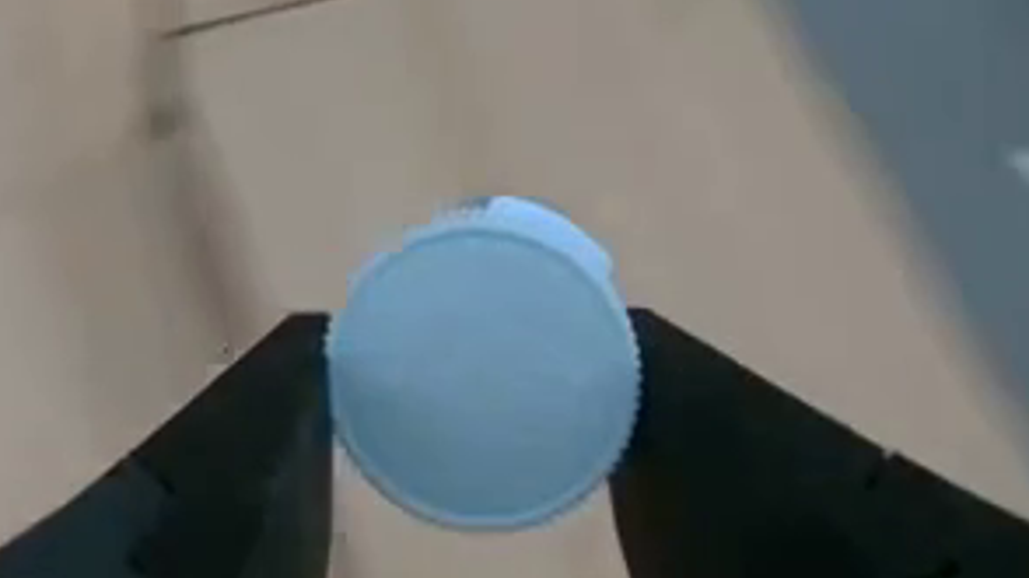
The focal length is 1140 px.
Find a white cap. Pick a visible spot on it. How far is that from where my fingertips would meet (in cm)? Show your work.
Where the fingertips would meet: pixel (461, 353), depth ≈ 10.9 cm
White cap: pixel (484, 366), depth ≈ 9.4 cm
Ahead = object depth - fingertip depth = 9.4 - 10.9 = -1.5 cm
Right of the fingertips ≈ 0.0 cm
Down from the fingertips ≈ -0.2 cm
Total distance = √(ahead² + right² + down²) = √((-1.5)² + 0.0² + (-0.2)²) = 1.5 cm
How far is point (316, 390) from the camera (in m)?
0.09
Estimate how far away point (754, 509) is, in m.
0.07
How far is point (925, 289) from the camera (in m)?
0.34
